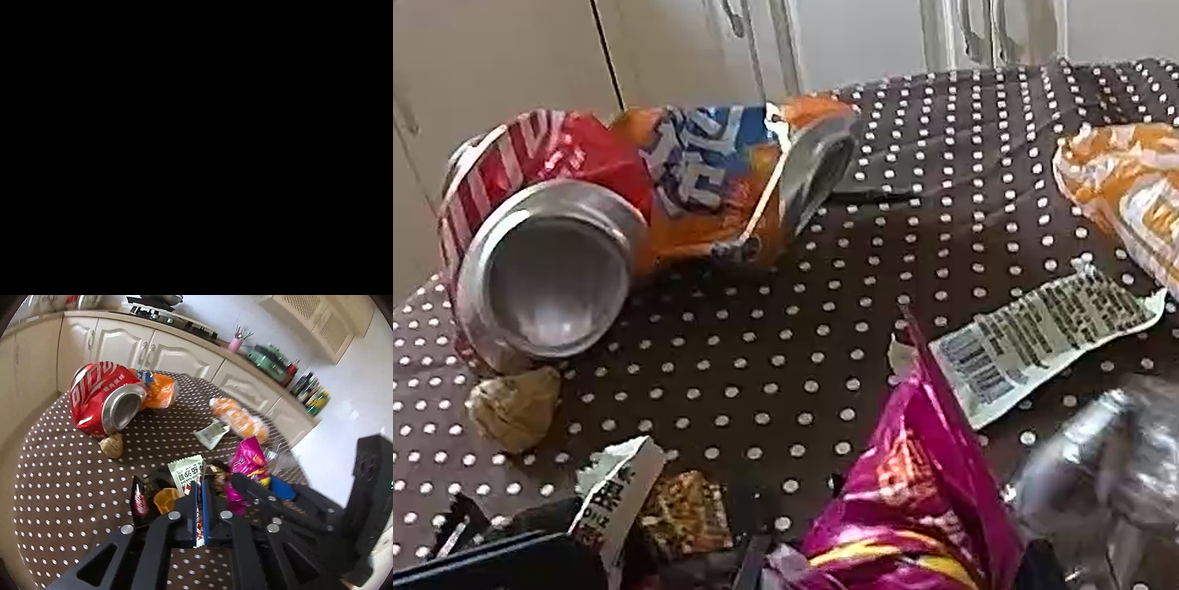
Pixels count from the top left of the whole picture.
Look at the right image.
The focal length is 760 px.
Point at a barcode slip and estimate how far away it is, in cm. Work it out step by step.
Location: (1041, 339)
Opposite edges: (1031, 291), (1071, 361)
Apparent size = sqrt((1071 - 1031)^2 + (361 - 291)^2) = 81 px
Actual size ≈ 2.3 cm
Depth = focal length * actual size / apparent size = 760 * 2.3 / 81 = 21.6 cm
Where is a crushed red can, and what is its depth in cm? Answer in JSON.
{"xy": [549, 271], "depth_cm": 21.0}
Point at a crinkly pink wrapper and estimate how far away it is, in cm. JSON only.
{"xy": [921, 550], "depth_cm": 10.6}
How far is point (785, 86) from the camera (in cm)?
107.8
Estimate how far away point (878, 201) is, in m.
0.28
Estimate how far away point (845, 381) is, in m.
0.21
